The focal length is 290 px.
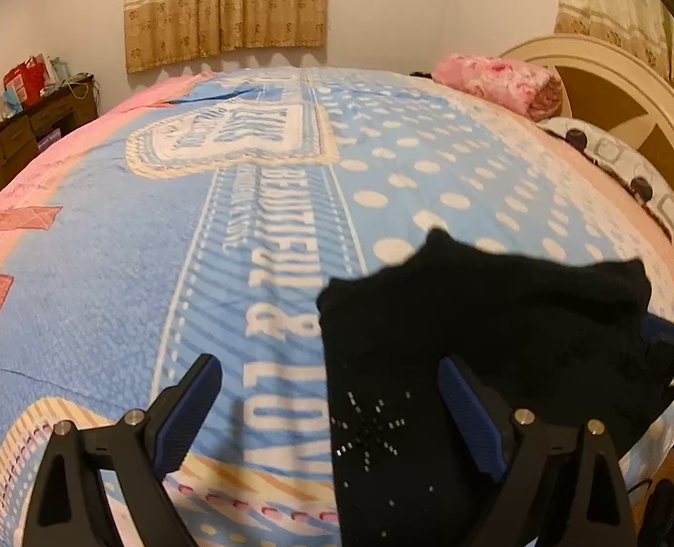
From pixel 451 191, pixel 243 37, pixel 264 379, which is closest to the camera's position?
pixel 264 379

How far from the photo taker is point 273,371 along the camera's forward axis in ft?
0.440

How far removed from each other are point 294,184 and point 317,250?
98 mm

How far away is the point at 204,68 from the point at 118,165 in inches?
77.47

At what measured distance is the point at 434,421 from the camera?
0.102m

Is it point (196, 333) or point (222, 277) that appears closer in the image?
point (196, 333)

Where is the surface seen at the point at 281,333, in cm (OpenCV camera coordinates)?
(-3.0, 3.2, 15.2)

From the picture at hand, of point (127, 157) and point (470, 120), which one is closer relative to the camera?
point (127, 157)

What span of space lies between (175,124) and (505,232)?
0.503 metres

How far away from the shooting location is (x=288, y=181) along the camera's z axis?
0.886 feet

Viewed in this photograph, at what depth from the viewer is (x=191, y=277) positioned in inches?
6.90

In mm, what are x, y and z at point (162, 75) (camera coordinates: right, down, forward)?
(-1282, -1487, 1470)

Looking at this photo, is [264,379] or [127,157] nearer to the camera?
[264,379]

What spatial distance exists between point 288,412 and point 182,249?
0.143 m

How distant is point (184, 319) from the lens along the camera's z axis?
15.3 cm

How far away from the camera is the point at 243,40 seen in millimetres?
1422

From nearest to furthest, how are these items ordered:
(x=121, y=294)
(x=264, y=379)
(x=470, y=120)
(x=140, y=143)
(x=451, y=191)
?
(x=264, y=379) → (x=121, y=294) → (x=451, y=191) → (x=140, y=143) → (x=470, y=120)

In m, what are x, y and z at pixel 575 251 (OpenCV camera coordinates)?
(0.260, -0.025, 0.234)

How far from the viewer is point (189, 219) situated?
219 mm

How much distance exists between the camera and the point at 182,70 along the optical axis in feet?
4.932

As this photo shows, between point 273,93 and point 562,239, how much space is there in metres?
0.613

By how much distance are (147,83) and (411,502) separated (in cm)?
252.9

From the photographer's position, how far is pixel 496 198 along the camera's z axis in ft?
0.917
